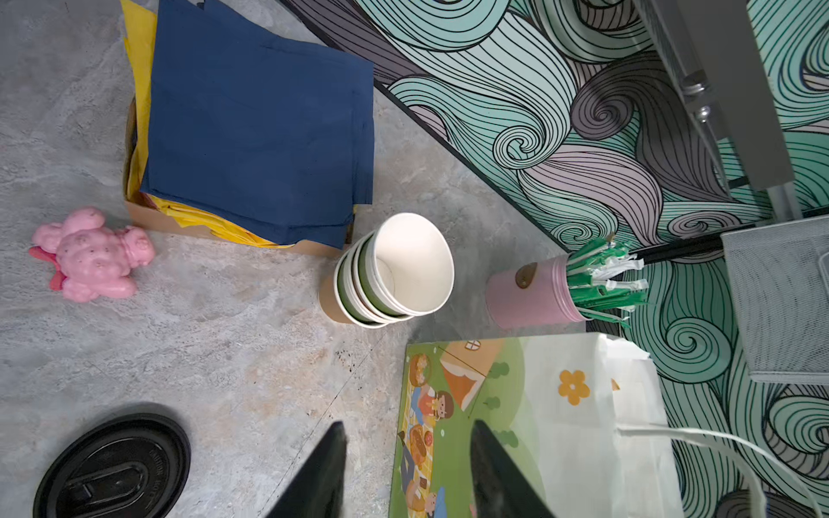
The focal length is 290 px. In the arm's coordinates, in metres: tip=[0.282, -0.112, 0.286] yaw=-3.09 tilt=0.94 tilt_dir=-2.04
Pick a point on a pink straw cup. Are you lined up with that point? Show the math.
Pink straw cup: at (528, 294)
Where the gripper would land if it went straight down: (256, 388)
Error right in the picture ≈ 0.385 m
Error up in the picture ≈ 0.128 m
Picture right, in the arm's axes = (cos(yaw), sin(yaw)) = (cos(-3.09), sin(-3.09)) = (-0.999, -0.052)
Picture up, in the arm's axes = (-sin(yaw), cos(yaw)) = (0.052, -0.999)
Move = error right × picture right + error up × picture up = 0.385 × (-0.999, -0.052) + 0.128 × (0.052, -0.999) = (-0.378, -0.148) m
Target = tip + move = (0.282, -0.112) + (-0.378, -0.148) = (-0.096, -0.260) m
Length of the move = √((-0.378)² + (-0.148)²) = 0.406 m
Lined up (within 0.02 m)? 0.406 ≥ 0.02, so no
